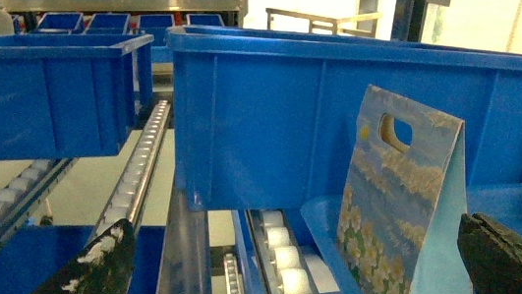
Prompt: Distance the end effector must still advance to draw level with the roller conveyor at <292, 291>?
1) 5.5 inches
2) 8.9 inches
Response: 1

Prompt: In the wrist image, what vertical offset does the roller conveyor at <292, 291> have from the end effector's pointing axis?
1) 7.9 inches up
2) 7.9 inches down
Response: 2

